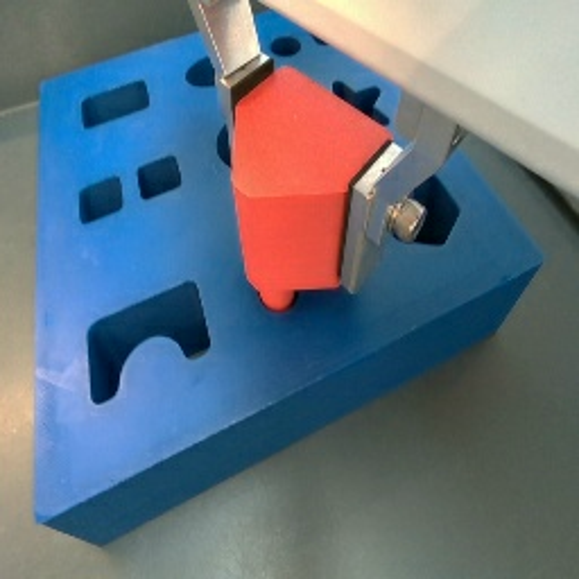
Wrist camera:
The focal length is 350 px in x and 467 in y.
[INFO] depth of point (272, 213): 0.114 m.
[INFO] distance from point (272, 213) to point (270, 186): 0.007 m.
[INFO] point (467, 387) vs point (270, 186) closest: Point (270, 186).
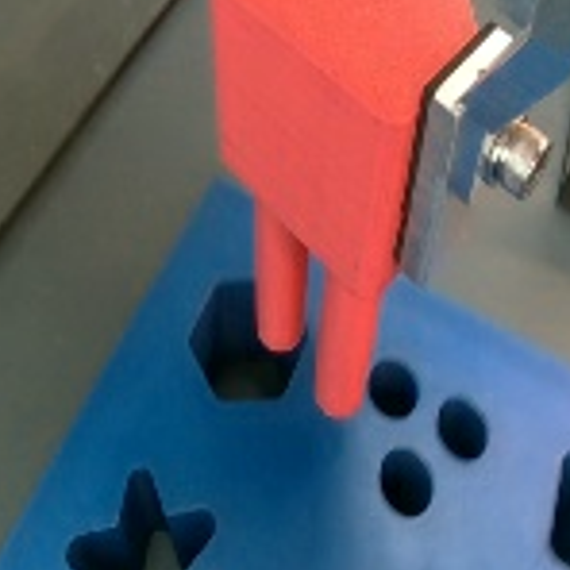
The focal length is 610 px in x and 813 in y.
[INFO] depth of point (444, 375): 0.224 m.
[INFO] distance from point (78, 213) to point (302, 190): 0.210 m.
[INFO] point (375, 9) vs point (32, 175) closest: Point (375, 9).
